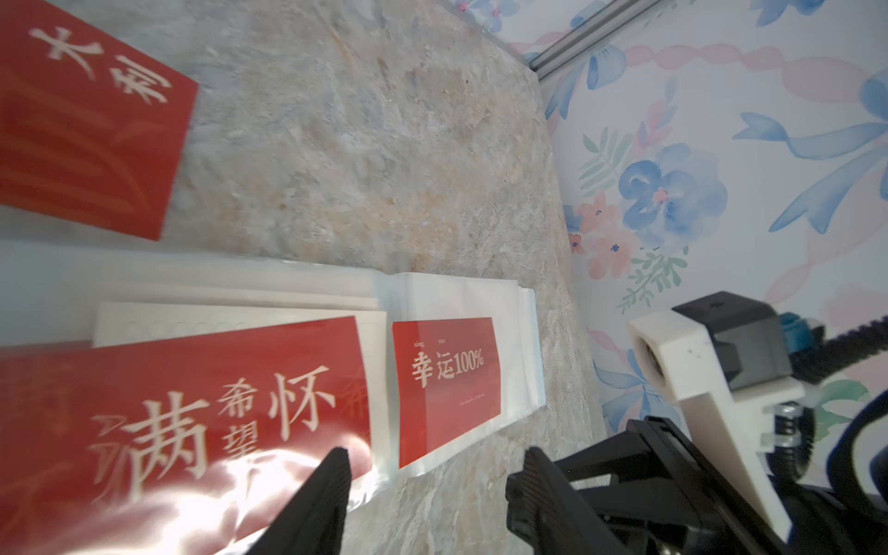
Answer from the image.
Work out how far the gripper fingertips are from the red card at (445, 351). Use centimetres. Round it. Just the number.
17

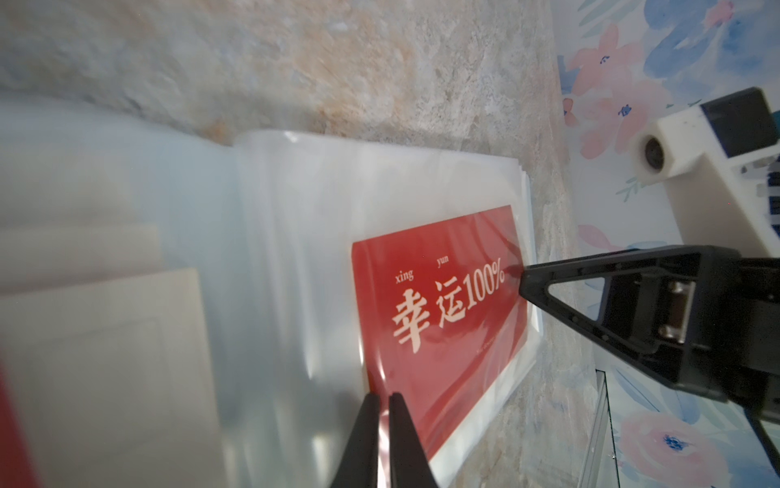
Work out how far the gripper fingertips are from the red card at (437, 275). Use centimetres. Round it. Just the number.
6

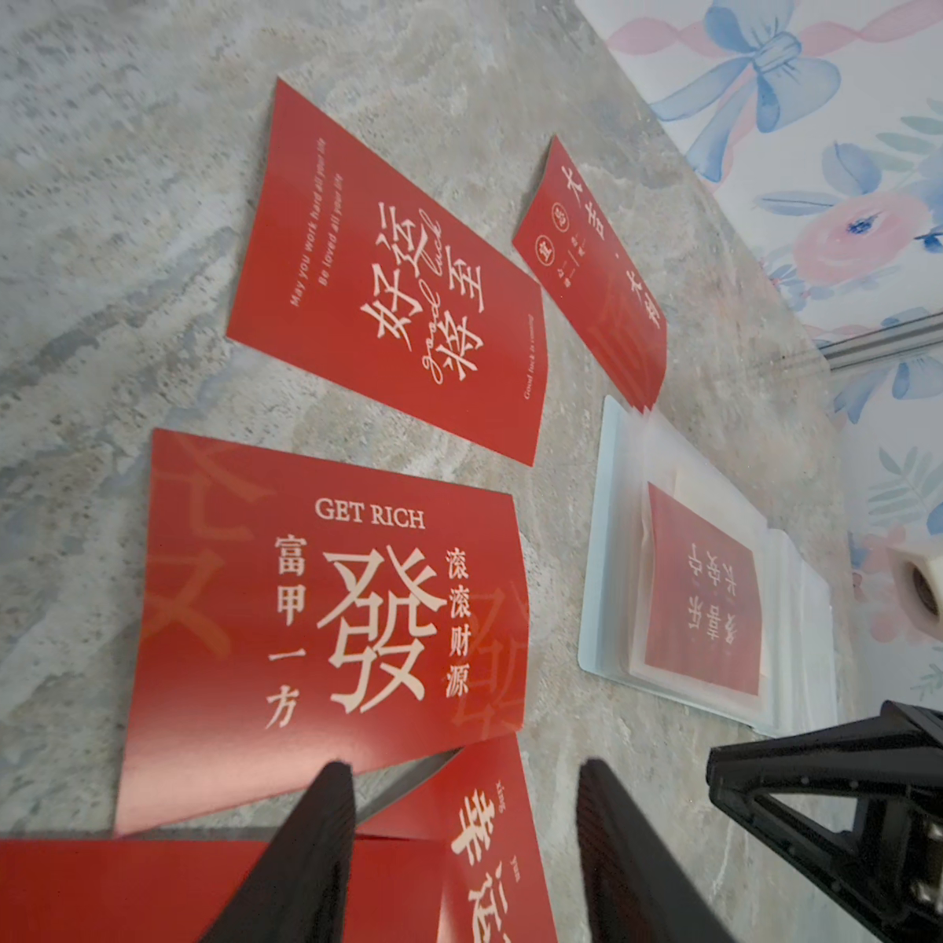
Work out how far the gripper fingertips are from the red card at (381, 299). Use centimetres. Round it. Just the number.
15

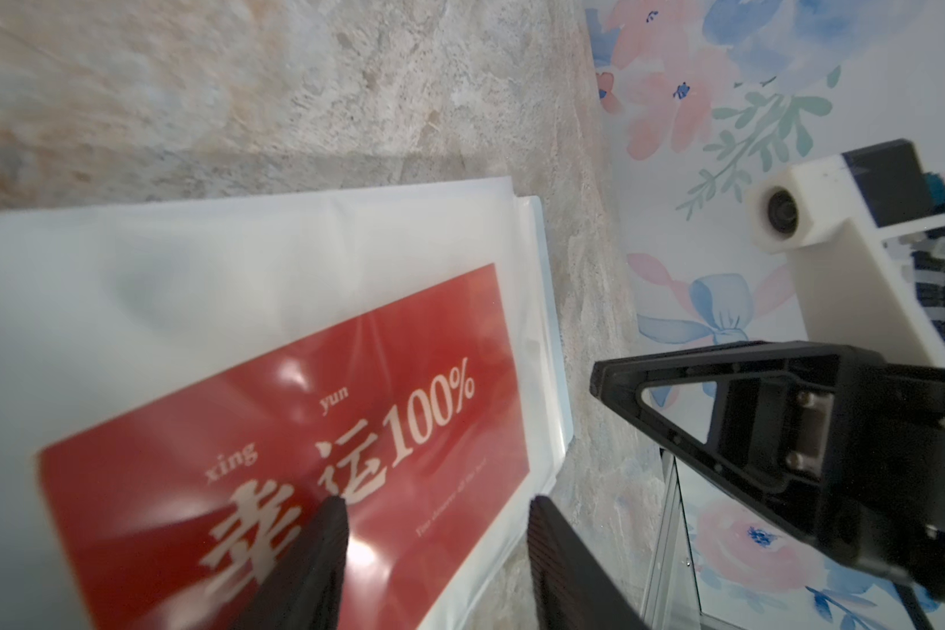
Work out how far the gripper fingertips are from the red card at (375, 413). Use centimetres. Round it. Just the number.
3

